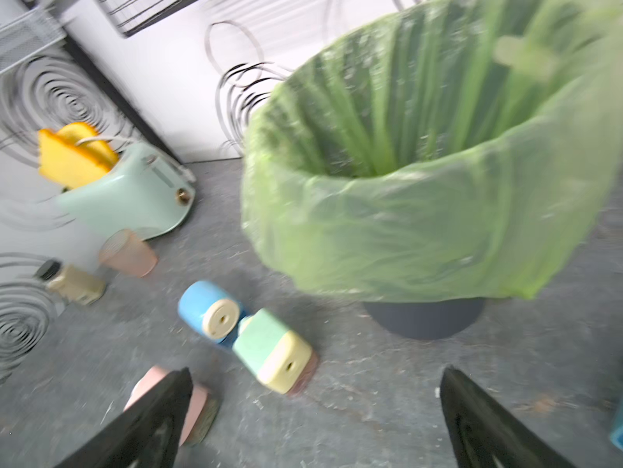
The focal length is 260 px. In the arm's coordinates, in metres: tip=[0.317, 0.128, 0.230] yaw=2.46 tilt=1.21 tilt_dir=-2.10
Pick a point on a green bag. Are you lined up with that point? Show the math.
Green bag: at (433, 148)
Spot straight below the gripper: (402, 442)
Offset right in the picture ≈ 0.096 m
Offset up in the picture ≈ 0.221 m
Picture right, in the arm's axes = (cos(yaw), sin(yaw)) = (cos(2.46), sin(2.46)) = (-0.777, 0.630)
Picture up, in the arm's axes = (-sin(yaw), cos(yaw)) = (-0.630, -0.777)
Move = offset right × picture right + offset up × picture up = 0.096 × (-0.777, 0.630) + 0.221 × (-0.630, -0.777) = (-0.214, -0.111) m
Goal = tip + move = (0.317, 0.128) + (-0.214, -0.111) = (0.103, 0.017) m
Distance to move = √((-0.214)² + (-0.111)²) = 0.241 m
Lined up (within 0.02 m)? 0.241 ≥ 0.02, so no
